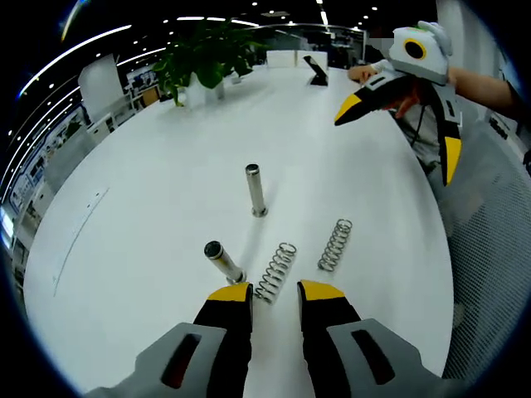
What's the spring near column 268, row 289's width, in cm? Tell me briefly.
roughly 1.7 cm
